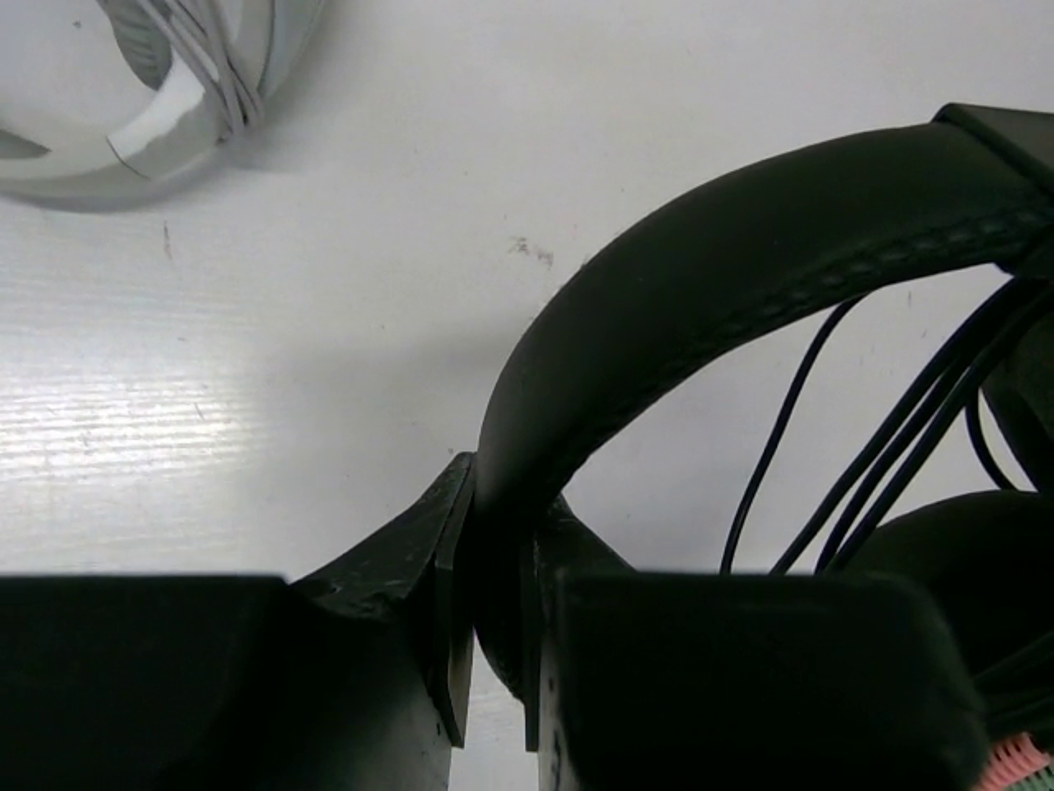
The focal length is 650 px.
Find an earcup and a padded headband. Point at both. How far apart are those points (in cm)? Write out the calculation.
Earcup: pixel (144, 45), depth ≈ 23.2 cm
Padded headband: pixel (817, 226), depth ≈ 8.1 cm
Offset across the image ≈ 20.5 cm
Depth offset = 23.2 - 8.1 = 15.1 cm
Distance = √(offset across the image² + depth offset²) = √(20.5² + 15.1²) = 25.5 cm
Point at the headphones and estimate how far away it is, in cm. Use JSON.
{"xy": [214, 58], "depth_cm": 22.7}
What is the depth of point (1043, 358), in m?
0.113
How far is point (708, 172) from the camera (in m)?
0.390
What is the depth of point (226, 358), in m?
0.293
